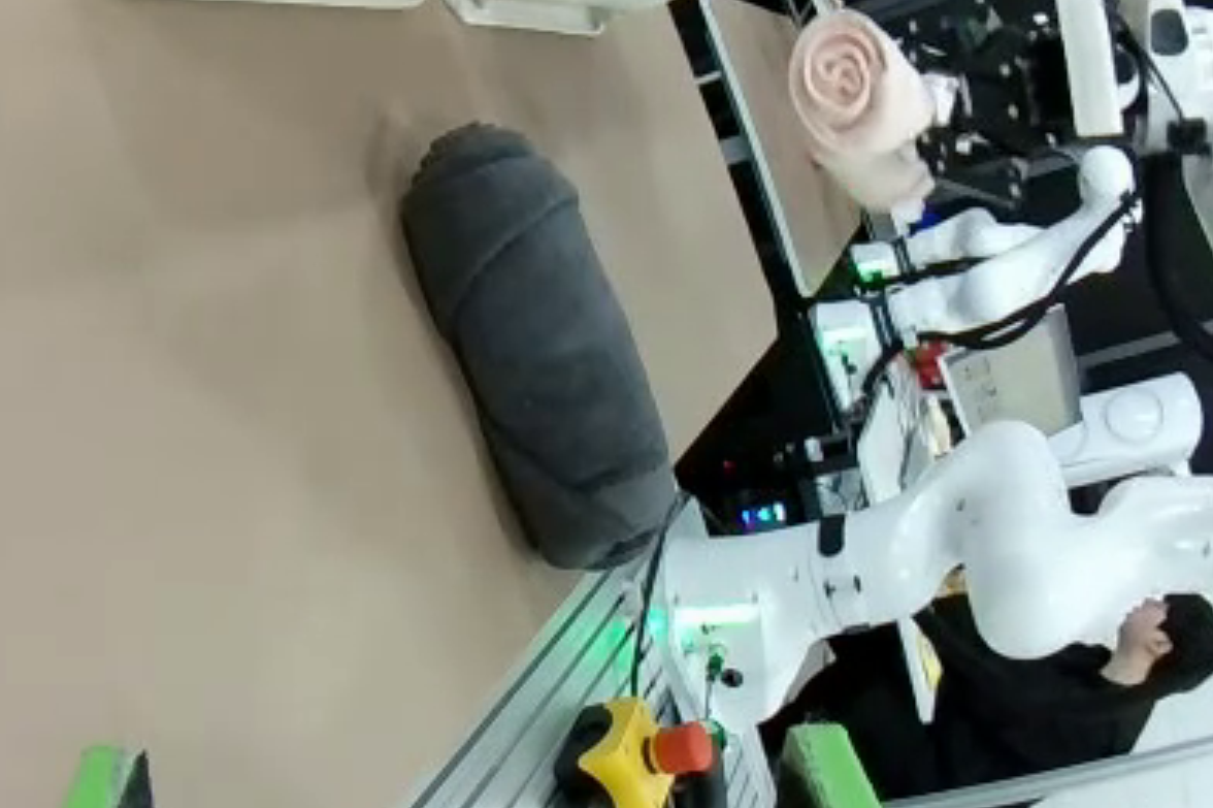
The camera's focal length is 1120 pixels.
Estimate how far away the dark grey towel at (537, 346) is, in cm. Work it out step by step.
Physical span: about 7.6 cm
Edges: (466, 375), (621, 313)
Span in the image = sqrt((621 - 466)^2 + (375 - 313)^2) = 167 px
Distance = focal length * physical span / span in the image = 1120 * 7.6 / 167 = 51.0 cm
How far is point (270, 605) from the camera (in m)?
0.369
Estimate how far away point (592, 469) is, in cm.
49.8
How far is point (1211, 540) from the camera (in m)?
0.767
